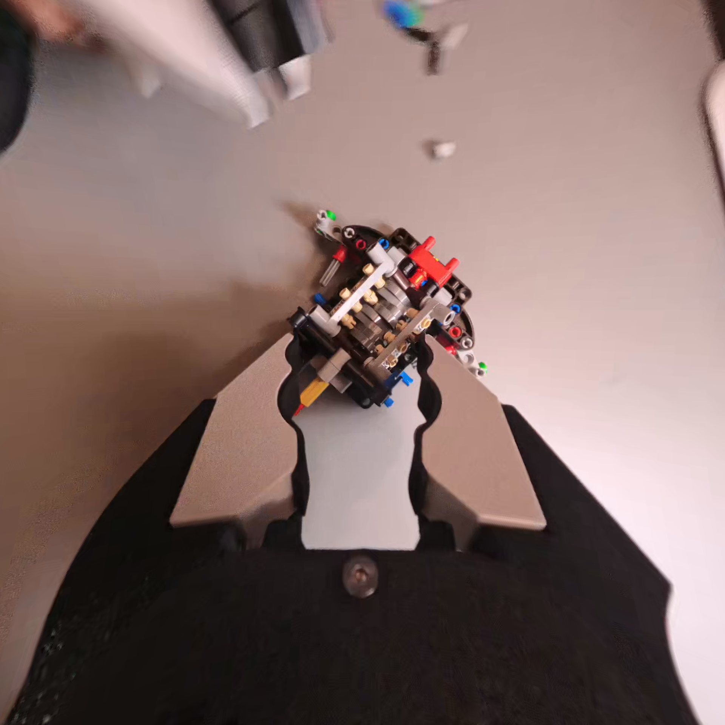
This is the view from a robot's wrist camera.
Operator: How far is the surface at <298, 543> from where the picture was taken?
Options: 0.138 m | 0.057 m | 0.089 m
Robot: 0.057 m
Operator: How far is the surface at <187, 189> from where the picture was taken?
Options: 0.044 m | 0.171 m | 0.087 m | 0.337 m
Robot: 0.171 m
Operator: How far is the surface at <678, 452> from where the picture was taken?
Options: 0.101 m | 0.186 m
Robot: 0.186 m
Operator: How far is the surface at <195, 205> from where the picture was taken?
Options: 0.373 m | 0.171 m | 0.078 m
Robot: 0.171 m
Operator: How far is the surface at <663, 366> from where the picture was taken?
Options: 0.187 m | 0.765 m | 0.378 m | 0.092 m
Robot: 0.187 m
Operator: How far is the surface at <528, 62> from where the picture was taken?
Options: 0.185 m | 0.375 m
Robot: 0.185 m
